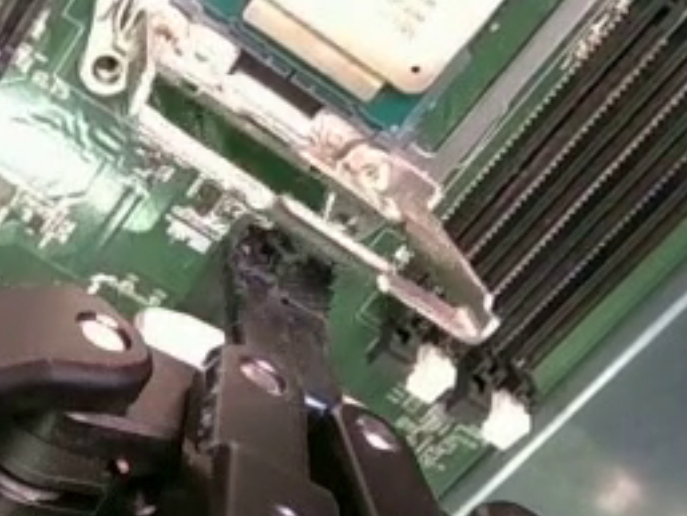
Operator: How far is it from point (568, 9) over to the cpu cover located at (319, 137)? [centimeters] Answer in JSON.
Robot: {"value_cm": 4.9}
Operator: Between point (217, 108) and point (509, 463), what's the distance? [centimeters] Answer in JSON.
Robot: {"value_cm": 10.5}
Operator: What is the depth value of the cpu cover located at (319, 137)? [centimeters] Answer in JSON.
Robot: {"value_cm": 20.2}
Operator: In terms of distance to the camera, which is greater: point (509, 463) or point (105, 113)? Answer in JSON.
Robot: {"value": "point (509, 463)"}
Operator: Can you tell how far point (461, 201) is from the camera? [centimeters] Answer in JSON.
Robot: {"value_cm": 21.6}
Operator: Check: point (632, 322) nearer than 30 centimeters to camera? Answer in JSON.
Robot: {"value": true}
